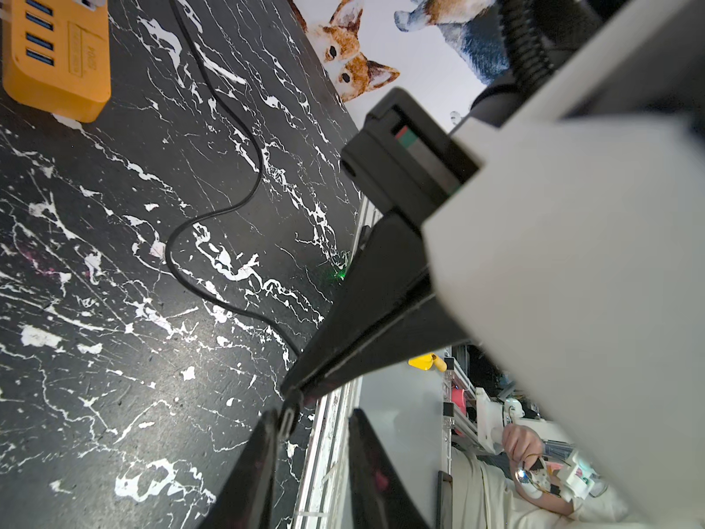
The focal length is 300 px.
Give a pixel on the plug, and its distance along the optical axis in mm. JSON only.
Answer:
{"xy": [291, 419], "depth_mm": 109}

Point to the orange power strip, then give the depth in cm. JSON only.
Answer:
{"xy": [57, 54], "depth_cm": 15.9}

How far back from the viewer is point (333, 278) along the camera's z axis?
0.443 metres

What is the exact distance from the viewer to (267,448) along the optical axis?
0.075 metres

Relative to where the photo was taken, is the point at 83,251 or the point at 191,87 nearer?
the point at 83,251

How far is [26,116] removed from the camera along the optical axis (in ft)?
0.537

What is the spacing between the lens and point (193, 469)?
0.232 metres

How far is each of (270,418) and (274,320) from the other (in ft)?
0.820

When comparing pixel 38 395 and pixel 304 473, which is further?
pixel 304 473

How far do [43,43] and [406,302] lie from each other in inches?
9.98

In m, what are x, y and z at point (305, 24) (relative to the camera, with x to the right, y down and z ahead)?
(-0.084, -0.389, 0.498)

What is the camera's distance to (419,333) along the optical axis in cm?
10.1

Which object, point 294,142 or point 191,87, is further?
point 294,142

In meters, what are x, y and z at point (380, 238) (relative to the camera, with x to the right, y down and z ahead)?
(0.008, -0.008, 0.098)

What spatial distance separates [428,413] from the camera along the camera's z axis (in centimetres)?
70.0

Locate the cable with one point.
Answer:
(213, 214)

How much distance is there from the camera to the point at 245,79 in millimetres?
334

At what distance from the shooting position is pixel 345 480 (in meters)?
0.404

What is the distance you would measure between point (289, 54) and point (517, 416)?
1.094m

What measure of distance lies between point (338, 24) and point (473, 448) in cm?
112.4
